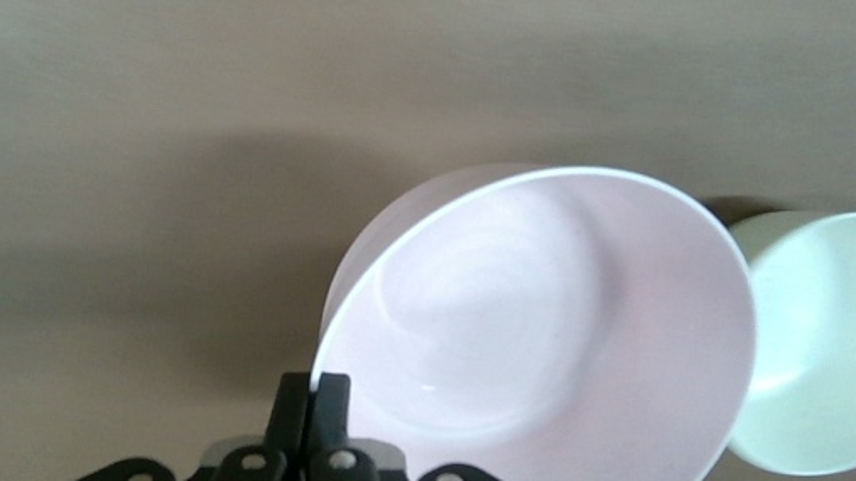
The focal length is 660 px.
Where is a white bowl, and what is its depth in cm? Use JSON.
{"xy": [539, 326], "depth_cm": 20.3}
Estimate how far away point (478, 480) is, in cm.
11.3
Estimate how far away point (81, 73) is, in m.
0.24
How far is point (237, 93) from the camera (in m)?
0.25
